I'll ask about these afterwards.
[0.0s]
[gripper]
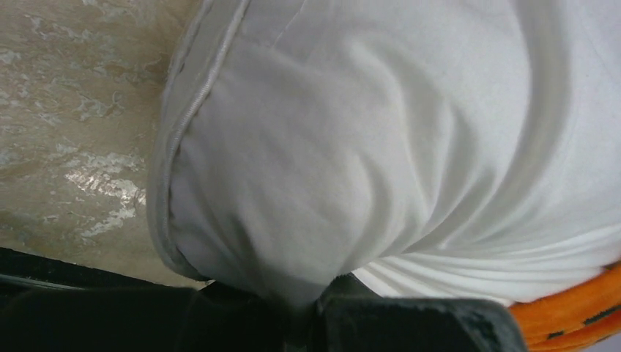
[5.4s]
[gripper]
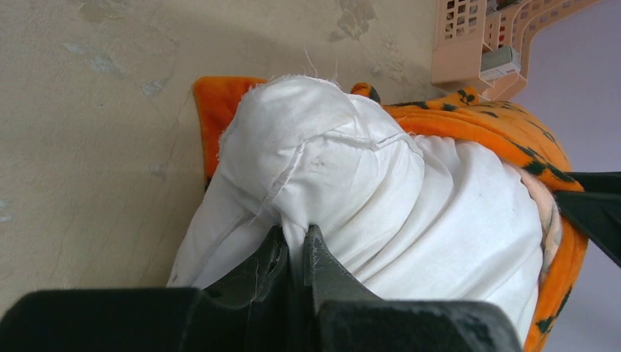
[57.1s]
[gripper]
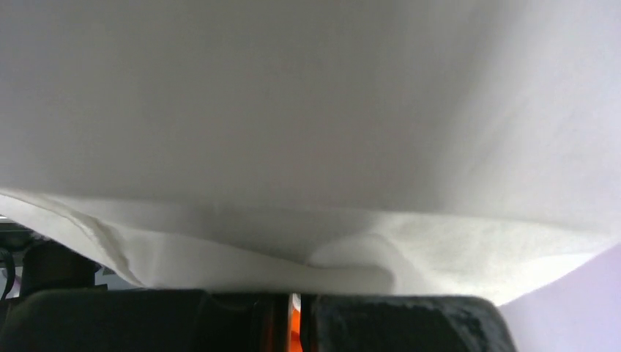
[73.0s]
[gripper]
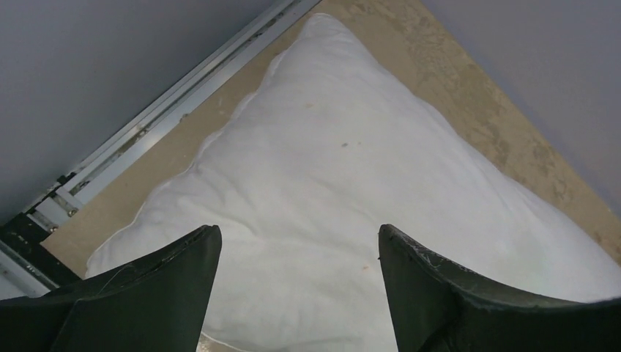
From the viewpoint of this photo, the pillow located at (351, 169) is thirty centimetres away.
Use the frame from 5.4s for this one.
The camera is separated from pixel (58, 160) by twenty-three centimetres.
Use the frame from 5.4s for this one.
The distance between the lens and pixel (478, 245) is nineteen centimetres.
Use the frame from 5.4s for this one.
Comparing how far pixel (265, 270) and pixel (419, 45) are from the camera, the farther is pixel (419, 45).
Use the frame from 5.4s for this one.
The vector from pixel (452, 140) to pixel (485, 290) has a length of eleven centimetres.
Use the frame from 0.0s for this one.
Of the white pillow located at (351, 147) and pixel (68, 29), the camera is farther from pixel (68, 29).
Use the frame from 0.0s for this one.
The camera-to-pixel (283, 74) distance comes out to nine centimetres.
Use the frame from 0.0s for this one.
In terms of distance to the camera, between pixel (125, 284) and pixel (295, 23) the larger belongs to pixel (125, 284).
